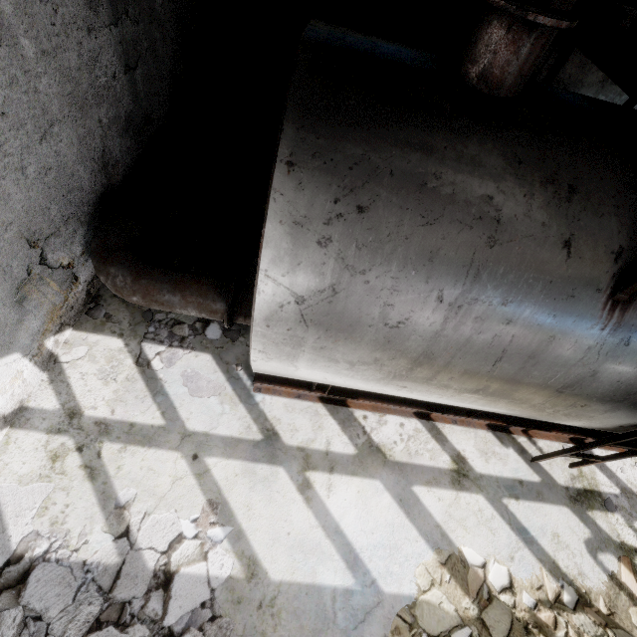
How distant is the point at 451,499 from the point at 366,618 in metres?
1.73

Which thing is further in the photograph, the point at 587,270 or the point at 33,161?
the point at 33,161

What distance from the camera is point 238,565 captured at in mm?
3506

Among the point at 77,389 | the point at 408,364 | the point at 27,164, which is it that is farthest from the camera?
the point at 77,389

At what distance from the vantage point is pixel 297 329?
8.38 ft

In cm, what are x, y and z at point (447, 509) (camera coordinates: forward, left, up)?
(422, -171, -252)

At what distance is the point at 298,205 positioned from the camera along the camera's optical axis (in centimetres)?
212

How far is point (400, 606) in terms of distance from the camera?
3572mm

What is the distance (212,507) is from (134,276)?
2.91 meters

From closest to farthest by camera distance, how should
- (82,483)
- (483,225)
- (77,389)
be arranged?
(483,225) → (82,483) → (77,389)

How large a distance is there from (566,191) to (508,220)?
1.60 feet

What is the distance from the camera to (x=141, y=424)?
4098mm

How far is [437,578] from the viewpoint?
3762mm

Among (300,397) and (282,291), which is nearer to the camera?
(282,291)

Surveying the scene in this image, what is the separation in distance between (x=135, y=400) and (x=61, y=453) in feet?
3.03

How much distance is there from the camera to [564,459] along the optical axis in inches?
194

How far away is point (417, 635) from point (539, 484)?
266 cm

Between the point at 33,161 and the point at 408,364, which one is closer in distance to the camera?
the point at 408,364

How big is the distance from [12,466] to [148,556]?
1890 millimetres

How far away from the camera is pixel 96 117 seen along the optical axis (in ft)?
14.1

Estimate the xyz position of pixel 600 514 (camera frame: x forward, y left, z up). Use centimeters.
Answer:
(456, -404, -280)

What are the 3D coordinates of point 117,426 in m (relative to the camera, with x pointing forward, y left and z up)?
(4.04, 2.54, -1.37)

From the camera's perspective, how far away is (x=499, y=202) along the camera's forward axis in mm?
2215
